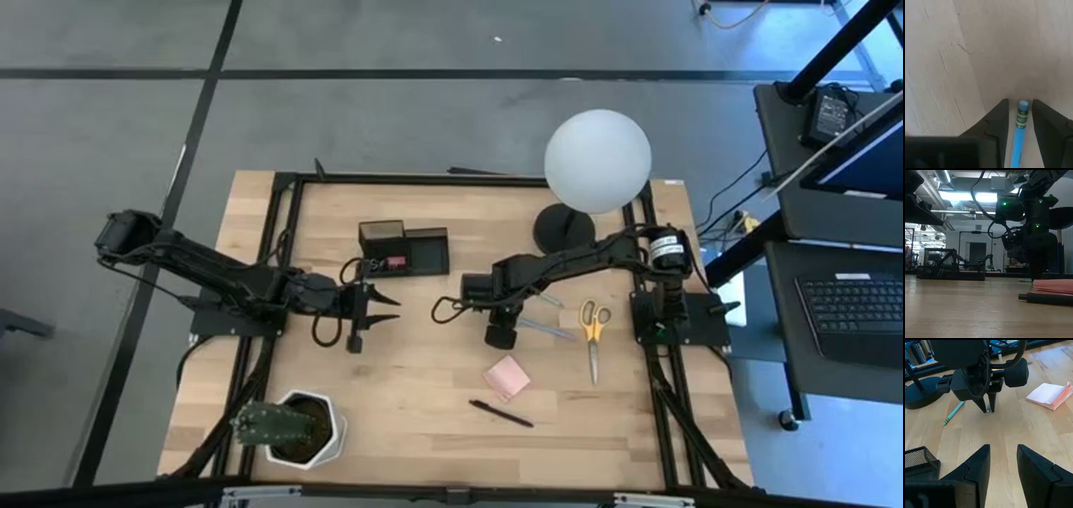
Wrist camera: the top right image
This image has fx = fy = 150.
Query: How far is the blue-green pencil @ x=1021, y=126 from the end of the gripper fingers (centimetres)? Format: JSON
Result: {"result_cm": 1.2}
